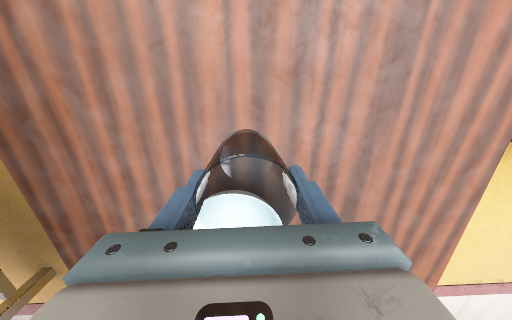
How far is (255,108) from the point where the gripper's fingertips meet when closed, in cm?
17.3

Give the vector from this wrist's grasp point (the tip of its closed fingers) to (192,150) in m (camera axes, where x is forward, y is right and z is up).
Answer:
(0.166, -0.107, 0.032)

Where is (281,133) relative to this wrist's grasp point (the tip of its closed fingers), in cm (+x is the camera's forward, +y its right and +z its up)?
(15.7, 5.2, 6.2)

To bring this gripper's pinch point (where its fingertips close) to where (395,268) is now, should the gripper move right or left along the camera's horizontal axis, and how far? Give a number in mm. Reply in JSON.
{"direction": "right", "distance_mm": 51}

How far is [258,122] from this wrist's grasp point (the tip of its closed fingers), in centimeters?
16.9

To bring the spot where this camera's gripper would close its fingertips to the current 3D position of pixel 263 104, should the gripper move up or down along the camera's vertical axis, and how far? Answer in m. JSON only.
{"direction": "up", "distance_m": 0.106}

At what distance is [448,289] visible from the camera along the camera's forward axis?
3.657 ft

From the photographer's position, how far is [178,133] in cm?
31.7

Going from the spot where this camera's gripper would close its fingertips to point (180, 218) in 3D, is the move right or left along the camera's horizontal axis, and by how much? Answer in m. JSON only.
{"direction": "left", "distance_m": 0.035}

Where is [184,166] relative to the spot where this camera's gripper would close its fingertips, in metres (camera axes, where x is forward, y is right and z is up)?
(0.178, -0.126, 0.003)

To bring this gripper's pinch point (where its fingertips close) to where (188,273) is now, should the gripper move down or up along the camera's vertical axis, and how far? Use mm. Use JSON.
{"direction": "down", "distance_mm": 20}

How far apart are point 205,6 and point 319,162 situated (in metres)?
0.30

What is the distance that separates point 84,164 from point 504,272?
202.8 centimetres

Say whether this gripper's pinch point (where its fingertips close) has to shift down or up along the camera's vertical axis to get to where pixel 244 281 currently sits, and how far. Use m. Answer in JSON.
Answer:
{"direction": "down", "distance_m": 0.020}

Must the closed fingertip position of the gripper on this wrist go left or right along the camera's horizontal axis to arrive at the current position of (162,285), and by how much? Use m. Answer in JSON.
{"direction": "left", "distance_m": 0.020}

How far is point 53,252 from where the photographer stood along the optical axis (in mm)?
951

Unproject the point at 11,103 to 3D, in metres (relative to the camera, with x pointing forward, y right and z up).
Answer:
(0.293, -0.390, 0.090)

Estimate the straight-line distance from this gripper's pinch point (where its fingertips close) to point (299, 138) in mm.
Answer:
190

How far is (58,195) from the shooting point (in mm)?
359

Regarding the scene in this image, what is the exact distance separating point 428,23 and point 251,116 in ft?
0.94
